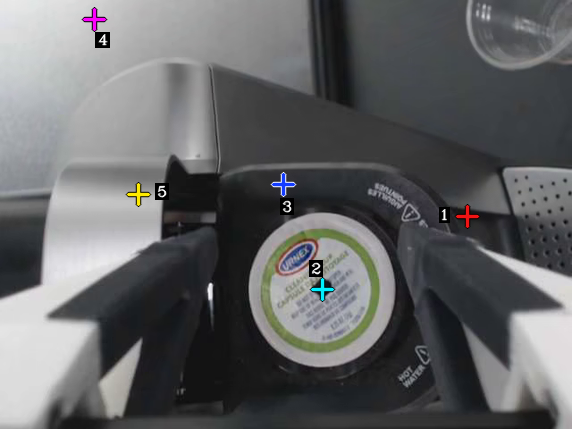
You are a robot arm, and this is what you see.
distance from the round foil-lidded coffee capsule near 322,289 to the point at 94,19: 44.7 cm
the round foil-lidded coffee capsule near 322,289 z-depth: 18.8 cm
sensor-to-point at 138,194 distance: 17.0 cm
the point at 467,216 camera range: 37.5 cm
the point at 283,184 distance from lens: 20.3 cm
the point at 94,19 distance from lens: 53.0 cm
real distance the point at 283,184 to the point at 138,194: 5.4 cm
